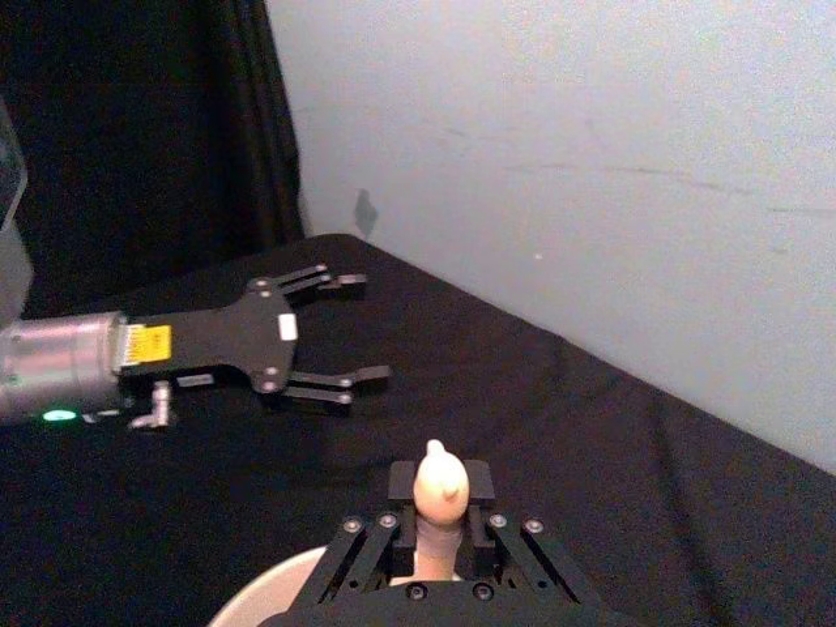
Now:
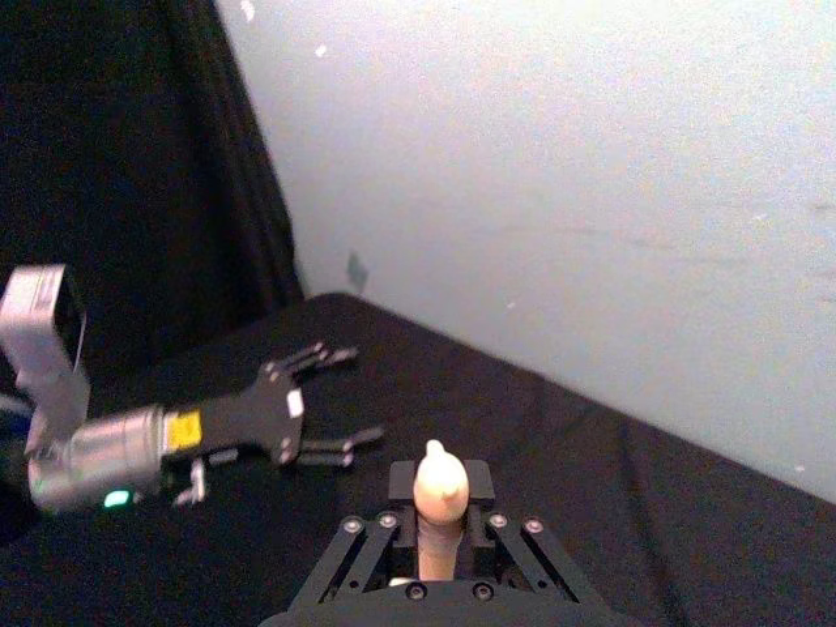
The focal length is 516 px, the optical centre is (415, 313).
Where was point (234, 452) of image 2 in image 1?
[208, 376]
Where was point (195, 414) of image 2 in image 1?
[165, 328]
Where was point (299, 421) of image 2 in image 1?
[291, 348]
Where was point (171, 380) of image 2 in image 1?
[152, 305]
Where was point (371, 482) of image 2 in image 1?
[364, 433]
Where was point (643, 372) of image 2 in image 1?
[686, 341]
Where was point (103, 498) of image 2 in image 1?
[42, 411]
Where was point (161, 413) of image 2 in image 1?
[123, 322]
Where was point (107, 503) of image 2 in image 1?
[48, 418]
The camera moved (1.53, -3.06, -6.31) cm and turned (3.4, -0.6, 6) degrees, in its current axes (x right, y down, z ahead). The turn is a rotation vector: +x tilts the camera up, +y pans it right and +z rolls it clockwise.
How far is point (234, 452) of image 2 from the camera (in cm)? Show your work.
Match in image 1: (208, 376)
Lens distortion: small
Without the rotation = (208, 376) rotated by (-3.4, 0.6, -6) degrees = (222, 428)
Parallax in y = 428 − 452 = -24 px
Pixels from centre = 428 − 313 = 115 px
Depth = (focal length × move down − pixels from centre × move ahead) ÷ parallax = (516 × (-3.06) − 115 × (-6.31)) ÷ (-24) = (-1578.96 − (-725.65)) ÷ (-24) = -853.31 ÷ (-24) = 35.6 cm
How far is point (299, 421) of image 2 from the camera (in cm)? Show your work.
Match in image 1: (291, 348)
Lens distortion: small
Without the rotation = (291, 348) rotated by (-3.4, 0.6, -6) degrees = (302, 391)
Parallax in y = 391 − 421 = -30 px
Pixels from centre = 391 − 313 = 78 px
Depth = (focal length × move down − pixels from centre × move ahead) ÷ parallax = (516 × (-3.06) − 78 × (-6.31)) ÷ (-30) = (-1578.96 − (-492.18)) ÷ (-30) = -1086.78 ÷ (-30) = 36.2 cm
